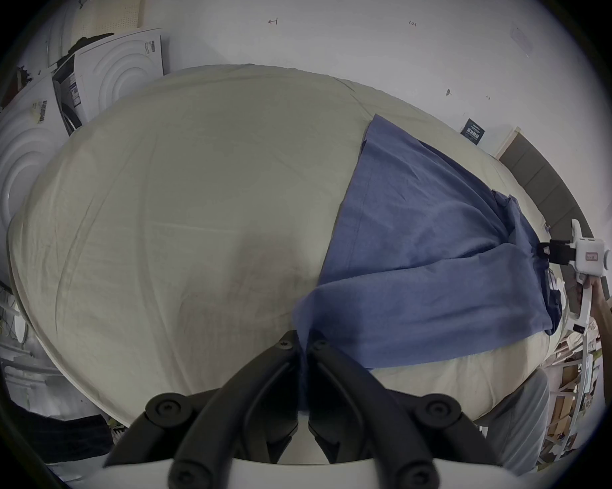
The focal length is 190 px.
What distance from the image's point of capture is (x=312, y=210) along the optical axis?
6.57 inches

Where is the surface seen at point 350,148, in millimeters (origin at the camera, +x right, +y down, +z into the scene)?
(61, -133, 235)

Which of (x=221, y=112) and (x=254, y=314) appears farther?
(x=221, y=112)

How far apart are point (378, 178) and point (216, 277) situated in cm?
20.1

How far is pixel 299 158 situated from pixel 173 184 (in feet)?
0.453

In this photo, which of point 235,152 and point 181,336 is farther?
point 235,152

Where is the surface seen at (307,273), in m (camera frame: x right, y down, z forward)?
(0.001, 0.021, 0.137)

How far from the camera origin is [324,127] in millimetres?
255

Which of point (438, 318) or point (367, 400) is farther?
point (438, 318)

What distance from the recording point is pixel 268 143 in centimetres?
20.7

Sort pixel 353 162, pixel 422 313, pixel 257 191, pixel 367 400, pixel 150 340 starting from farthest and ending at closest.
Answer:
1. pixel 353 162
2. pixel 257 191
3. pixel 422 313
4. pixel 150 340
5. pixel 367 400

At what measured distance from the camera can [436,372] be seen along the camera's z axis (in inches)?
4.70

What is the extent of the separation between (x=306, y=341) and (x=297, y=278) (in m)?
0.049

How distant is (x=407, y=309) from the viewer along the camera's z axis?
0.131m

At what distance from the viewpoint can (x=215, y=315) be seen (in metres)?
0.110

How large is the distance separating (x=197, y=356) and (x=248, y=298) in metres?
0.054

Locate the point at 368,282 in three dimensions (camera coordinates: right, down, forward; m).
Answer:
(0.045, 0.027, 0.129)

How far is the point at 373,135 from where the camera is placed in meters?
0.261

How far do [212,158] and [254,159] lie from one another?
1.90 inches

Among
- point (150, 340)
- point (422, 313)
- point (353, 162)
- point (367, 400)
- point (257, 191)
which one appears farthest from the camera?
point (353, 162)

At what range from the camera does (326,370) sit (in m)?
0.068

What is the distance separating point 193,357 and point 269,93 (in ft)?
1.488

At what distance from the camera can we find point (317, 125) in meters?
0.255
